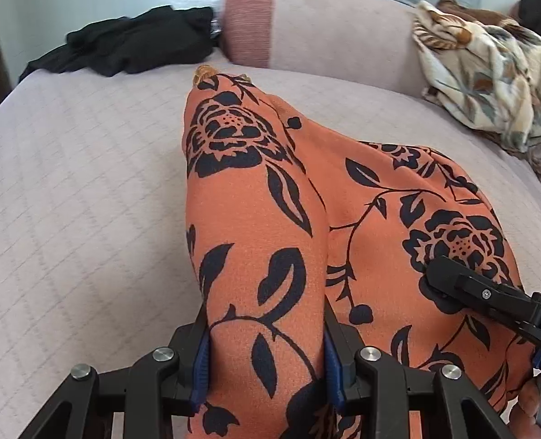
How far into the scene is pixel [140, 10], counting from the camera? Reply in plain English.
Pixel [140, 10] sits 0.627 m from the camera.

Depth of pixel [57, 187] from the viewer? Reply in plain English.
The photo places pixel [57, 187] at a depth of 0.258 m.

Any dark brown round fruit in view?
No

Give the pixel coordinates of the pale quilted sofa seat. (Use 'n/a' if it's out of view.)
[51, 208]

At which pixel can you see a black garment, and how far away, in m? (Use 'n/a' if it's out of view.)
[132, 38], 0.397 m

